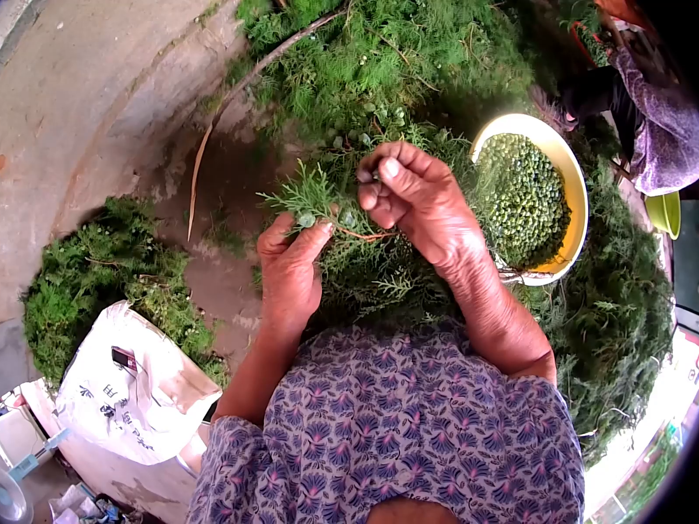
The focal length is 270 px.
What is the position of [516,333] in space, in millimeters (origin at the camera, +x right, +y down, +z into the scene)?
(179, 74, 237)

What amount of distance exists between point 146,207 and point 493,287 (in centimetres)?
102.2

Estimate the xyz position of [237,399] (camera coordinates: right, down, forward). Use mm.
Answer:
(-127, 163, 265)

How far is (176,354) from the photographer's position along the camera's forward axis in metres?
0.70

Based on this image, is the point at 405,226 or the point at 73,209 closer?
the point at 405,226

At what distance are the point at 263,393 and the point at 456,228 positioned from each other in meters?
0.26

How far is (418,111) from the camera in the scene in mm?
686

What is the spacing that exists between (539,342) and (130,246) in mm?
1031

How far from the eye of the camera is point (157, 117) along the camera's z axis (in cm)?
63.1

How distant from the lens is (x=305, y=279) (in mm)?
236

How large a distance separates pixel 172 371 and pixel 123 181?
0.70 meters

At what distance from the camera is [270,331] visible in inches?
9.70

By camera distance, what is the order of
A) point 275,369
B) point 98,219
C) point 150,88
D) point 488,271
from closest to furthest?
point 488,271 → point 275,369 → point 150,88 → point 98,219

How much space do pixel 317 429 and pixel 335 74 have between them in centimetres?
80.2

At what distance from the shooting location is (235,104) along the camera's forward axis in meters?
0.71

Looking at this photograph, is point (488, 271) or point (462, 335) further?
point (462, 335)

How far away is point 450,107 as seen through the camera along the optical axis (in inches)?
27.04

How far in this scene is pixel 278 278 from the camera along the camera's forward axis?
228 millimetres

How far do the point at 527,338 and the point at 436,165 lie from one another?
203 mm

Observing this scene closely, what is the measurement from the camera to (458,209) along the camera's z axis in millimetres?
204

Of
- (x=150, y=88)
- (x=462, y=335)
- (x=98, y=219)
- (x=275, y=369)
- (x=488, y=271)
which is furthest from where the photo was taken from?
(x=98, y=219)

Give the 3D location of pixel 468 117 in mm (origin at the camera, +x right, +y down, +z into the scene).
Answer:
(391, -449, 701)

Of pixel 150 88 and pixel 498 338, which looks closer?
pixel 498 338
